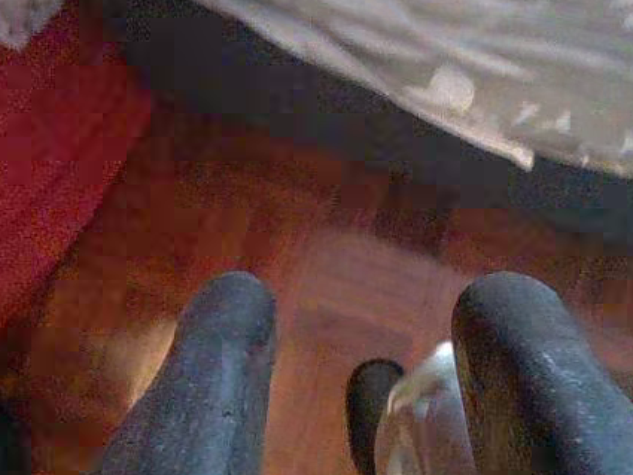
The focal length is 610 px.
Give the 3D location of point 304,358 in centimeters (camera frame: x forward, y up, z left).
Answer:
(60.0, -12.3, 1.3)

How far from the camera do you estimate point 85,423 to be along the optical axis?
1.933 ft

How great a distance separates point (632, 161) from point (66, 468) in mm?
568

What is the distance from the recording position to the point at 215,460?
5.8 cm

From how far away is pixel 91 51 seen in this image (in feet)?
1.713

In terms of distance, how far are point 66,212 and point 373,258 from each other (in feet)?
0.998

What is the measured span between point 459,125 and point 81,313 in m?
0.424

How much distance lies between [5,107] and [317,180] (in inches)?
11.78

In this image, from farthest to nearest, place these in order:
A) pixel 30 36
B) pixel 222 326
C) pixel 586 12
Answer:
1. pixel 30 36
2. pixel 586 12
3. pixel 222 326

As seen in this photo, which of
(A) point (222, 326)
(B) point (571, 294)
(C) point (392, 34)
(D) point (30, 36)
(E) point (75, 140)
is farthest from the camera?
(B) point (571, 294)

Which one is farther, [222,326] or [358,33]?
[358,33]

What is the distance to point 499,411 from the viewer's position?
77mm

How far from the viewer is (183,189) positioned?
0.630 meters

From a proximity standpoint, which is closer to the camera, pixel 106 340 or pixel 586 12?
pixel 586 12

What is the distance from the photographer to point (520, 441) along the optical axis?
0.070m

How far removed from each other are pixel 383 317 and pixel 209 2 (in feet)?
1.140

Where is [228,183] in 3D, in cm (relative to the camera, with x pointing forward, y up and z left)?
(63.2, 5.5, 9.2)

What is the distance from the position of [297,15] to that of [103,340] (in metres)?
0.395

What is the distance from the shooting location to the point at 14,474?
20.85 inches

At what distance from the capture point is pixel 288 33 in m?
0.376

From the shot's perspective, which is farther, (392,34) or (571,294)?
(571,294)

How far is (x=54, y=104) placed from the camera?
499mm

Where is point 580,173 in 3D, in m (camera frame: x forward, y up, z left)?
(0.447, 0.048, -0.197)
